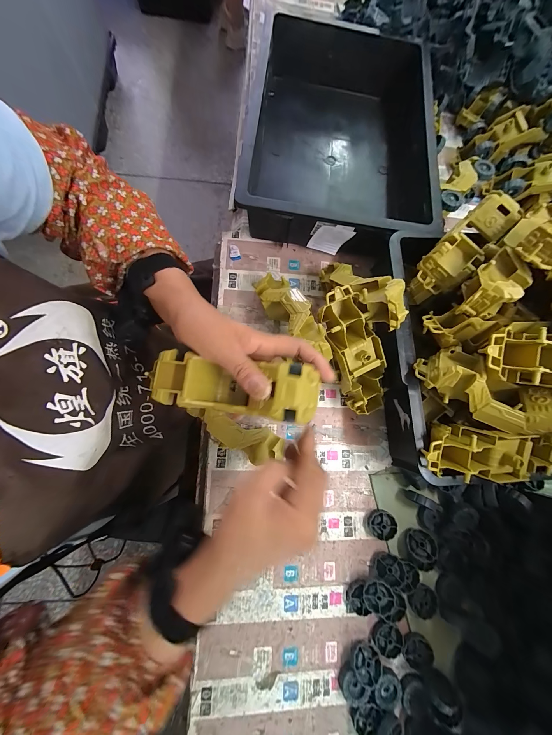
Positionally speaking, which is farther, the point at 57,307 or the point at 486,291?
the point at 486,291

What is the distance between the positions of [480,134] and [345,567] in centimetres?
81.7

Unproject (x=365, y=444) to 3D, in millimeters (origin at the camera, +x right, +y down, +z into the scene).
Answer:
(142, 122, 405)

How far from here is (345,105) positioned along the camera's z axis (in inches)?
22.44

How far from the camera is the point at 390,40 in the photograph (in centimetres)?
49.8

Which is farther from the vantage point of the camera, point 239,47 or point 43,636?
point 239,47

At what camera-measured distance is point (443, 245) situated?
30.4 centimetres

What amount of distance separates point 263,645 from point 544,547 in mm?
390

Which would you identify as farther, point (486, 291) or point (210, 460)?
point (210, 460)

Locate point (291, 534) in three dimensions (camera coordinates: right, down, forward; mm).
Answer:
(12, 127, 194)

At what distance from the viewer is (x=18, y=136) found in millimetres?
223

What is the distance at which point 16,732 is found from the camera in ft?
0.592

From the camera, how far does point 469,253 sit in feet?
1.035

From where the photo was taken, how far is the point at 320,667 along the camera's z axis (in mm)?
336

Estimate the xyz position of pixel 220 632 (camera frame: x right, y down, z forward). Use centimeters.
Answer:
(-7.2, 34.3, 33.2)

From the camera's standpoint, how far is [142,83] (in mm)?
1451

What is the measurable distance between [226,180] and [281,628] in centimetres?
171.6

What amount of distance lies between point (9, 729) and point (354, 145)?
0.869 m

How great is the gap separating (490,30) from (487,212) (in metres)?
0.537

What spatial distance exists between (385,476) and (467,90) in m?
0.819

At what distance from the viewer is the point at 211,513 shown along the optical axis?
36.2 cm

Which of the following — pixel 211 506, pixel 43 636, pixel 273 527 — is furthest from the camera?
pixel 211 506

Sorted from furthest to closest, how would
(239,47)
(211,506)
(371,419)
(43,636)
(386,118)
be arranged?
(239,47)
(386,118)
(371,419)
(211,506)
(43,636)
